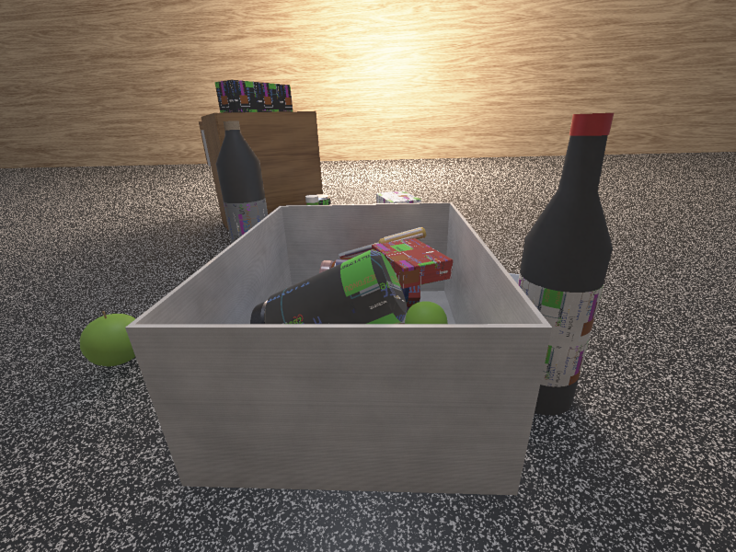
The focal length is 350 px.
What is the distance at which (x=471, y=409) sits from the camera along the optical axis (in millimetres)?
268

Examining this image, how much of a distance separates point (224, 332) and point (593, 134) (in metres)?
0.333

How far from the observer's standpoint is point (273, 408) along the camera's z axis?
0.912 feet

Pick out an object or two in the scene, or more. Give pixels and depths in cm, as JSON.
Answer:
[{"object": "screwdriver", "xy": [403, 235], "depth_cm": 53.0}, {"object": "bottle", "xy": [240, 182], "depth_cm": 71.1}, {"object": "box", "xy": [415, 262], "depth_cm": 42.1}]

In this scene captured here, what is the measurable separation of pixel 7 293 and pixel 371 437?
870 millimetres

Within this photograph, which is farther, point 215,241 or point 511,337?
point 215,241

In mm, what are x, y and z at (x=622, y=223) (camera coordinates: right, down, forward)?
(761, -158, 1049)

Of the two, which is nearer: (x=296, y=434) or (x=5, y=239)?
(x=296, y=434)

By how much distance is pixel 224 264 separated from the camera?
40.0cm

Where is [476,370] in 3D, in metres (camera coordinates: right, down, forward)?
(0.078, 0.068, 0.253)

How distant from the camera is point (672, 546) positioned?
26.5 centimetres

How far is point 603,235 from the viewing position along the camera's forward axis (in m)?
0.313

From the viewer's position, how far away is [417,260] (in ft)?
1.400

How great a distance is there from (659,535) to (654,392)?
0.620 ft

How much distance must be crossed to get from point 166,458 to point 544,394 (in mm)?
393

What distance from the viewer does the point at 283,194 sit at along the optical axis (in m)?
0.976

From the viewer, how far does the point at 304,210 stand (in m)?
0.616

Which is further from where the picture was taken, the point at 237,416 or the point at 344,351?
the point at 237,416
